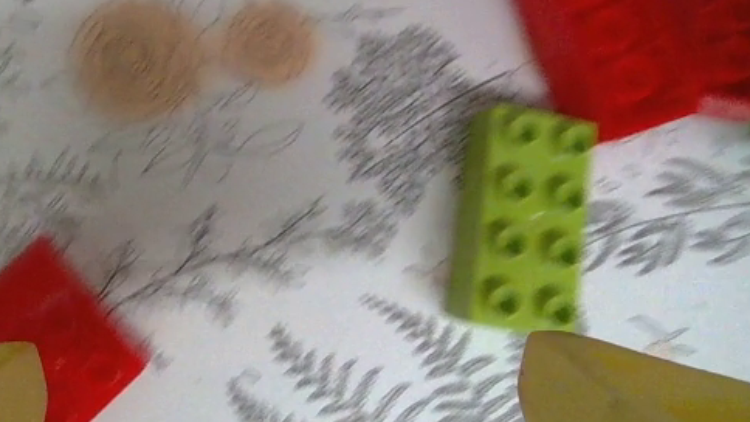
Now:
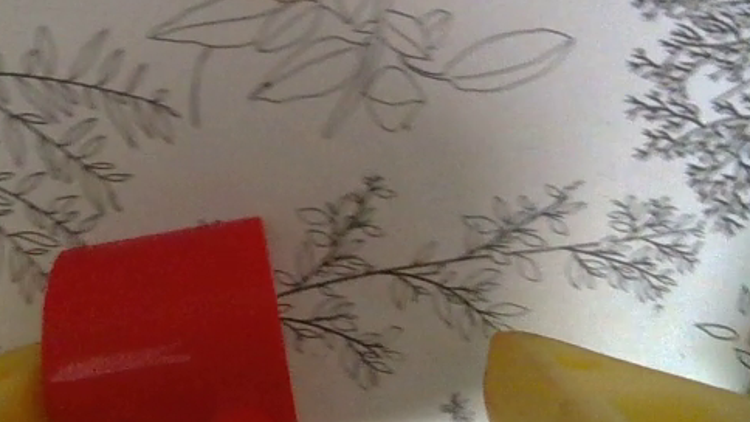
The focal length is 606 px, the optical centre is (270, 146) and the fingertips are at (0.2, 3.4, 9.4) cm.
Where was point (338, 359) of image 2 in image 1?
[204, 313]
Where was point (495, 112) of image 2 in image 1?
[269, 165]
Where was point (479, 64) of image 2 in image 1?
[257, 142]
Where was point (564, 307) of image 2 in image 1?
[329, 265]
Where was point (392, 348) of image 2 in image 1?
[235, 300]
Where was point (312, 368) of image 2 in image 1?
[190, 321]
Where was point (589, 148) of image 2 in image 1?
[323, 178]
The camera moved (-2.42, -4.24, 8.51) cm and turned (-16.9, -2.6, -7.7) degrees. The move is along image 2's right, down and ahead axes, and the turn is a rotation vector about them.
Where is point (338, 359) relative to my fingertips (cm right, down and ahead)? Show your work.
In image 1: (204, 313)
Lens distortion: small
With the camera's turn undone = (204, 313) rotated by (16.9, 2.6, 7.7) degrees = (224, 122)
Parallax in y = 122 - 359 = -237 px
Pixels from centre = 122 - 146 = -24 px
Depth = (focal length * move down - pixels from centre * move ahead) / parallax = (606 * (-4.24) - (-24) * 8.51) / (-237) = (-2569.44 - (-204.24)) / (-237) = -2365.2 / (-237) = 10.0 cm
Right of the camera = (x - centre x) * depth / focal length = (338 - 270) * 10.0 / 606 = 1.1 cm
Down from the camera = (y - centre y) * depth / focal length = (359 - 146) * 10.0 / 606 = 3.5 cm
From the fingertips = (right, down, depth) - fingertips = (1.1, 3.5, 10.0) - (0.2, 3.4, 9.4) = (0.9, 0.1, 0.6) cm
Between the fingers? maybe
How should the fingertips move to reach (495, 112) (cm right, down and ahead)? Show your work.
In image 1: (269, 165)
Lens distortion: small
With the camera's turn undone = (269, 165) rotated by (16.9, 2.6, 7.7) degrees = (307, -16)
Parallax in x = 307 - 495 = -188 px
Pixels from centre = 307 - 270 = 37 px
Depth = (focal length * move right - pixels from centre * move ahead) / parallax = (606 * (-2.42) - 37 * 8.51) / (-188) = (-1466.52 - 314.87) / (-188) = -1781.39 / (-188) = 9.5 cm
Right of the camera = (x - centre x) * depth / focal length = (495 - 270) * 9.5 / 606 = 3.5 cm
Down from the camera = (y - centre y) * depth / focal length = (112 - 146) * 9.5 / 606 = -0.5 cm
From the fingertips = (right, down, depth) - fingertips = (3.5, -0.5, 9.5) - (0.2, 3.4, 9.4) = (3.3, -3.9, 0.1) cm
Between the fingers? no
